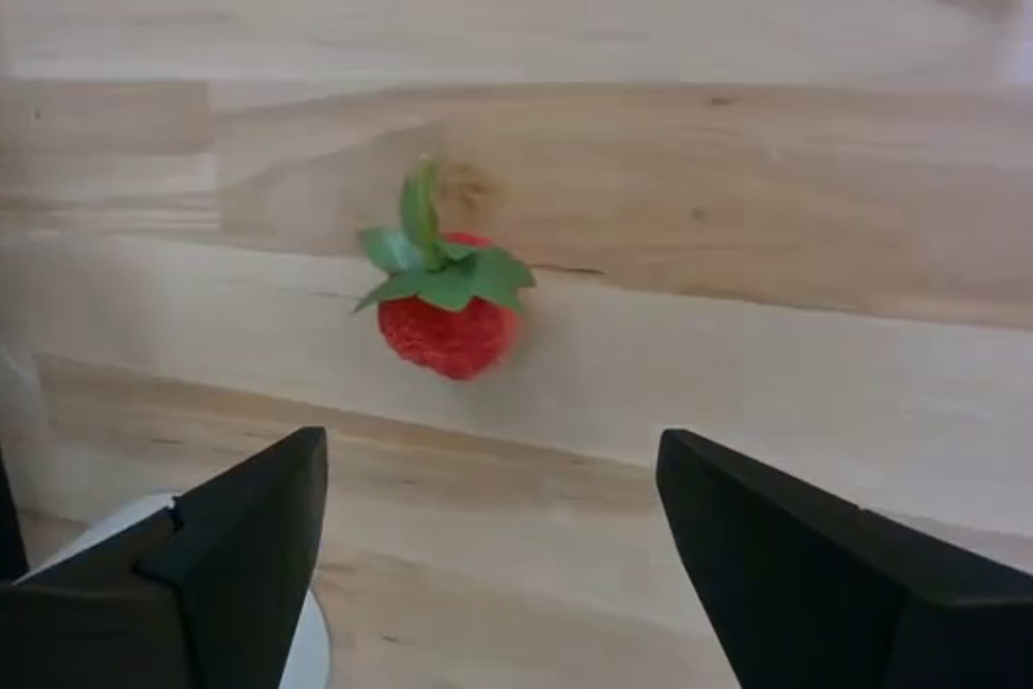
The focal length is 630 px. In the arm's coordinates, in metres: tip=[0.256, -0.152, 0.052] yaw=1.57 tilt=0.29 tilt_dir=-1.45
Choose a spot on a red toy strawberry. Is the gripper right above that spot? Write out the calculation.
Red toy strawberry: at (446, 296)
Where the gripper would land: (544, 333)
Offset right in the image ≈ -0.020 m
Offset up in the image ≈ 0.016 m
Image right, in the arm's axes = (cos(yaw), sin(yaw)) = (cos(1.57), sin(1.57)) = (0.001, 1.000)
Image up, in the arm's axes = (-sin(yaw), cos(yaw)) = (-1.000, 0.001)
Move = offset right × image right + offset up × image up = -0.020 × (0.001, 1.000) + 0.016 × (-1.000, 0.001) = (-0.016, -0.020) m
Target = tip + move = (0.256, -0.152) + (-0.016, -0.020) = (0.240, -0.172) m
Length of the move = √((-0.016)² + (-0.020)²) = 0.026 m
Lined up (within 0.02 m)? 0.026 ≥ 0.02, so no
